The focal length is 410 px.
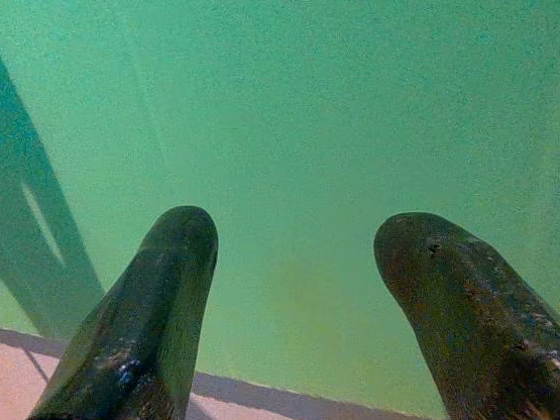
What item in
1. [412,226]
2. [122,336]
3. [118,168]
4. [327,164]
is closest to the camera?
[122,336]

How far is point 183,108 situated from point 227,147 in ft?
0.066

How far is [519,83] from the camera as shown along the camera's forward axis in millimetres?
104

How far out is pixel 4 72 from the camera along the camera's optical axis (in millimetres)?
154

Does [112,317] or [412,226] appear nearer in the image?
[112,317]

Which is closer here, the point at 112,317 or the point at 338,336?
the point at 112,317

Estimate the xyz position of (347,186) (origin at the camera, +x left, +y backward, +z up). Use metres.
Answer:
(-0.022, -0.135, 0.008)

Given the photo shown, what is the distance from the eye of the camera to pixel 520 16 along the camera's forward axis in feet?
0.317

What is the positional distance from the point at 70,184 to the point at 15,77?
0.047 m

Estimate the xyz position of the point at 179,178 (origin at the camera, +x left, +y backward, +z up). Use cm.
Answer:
(3.9, -15.5, 1.2)

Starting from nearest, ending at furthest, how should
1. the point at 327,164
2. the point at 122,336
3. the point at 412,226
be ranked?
the point at 122,336
the point at 412,226
the point at 327,164

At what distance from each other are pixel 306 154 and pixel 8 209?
156mm

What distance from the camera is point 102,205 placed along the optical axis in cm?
17.5

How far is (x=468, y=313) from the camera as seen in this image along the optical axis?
6.7cm

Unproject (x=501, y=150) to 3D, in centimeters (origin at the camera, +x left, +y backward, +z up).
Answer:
(-6.1, -11.2, 1.6)

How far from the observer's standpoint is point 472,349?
0.219 ft

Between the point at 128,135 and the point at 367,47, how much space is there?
0.301 feet

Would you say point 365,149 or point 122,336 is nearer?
point 122,336

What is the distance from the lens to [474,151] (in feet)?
0.376

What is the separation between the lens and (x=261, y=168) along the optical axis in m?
0.142

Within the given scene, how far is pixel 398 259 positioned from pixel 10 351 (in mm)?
324

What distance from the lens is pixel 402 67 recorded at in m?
0.111
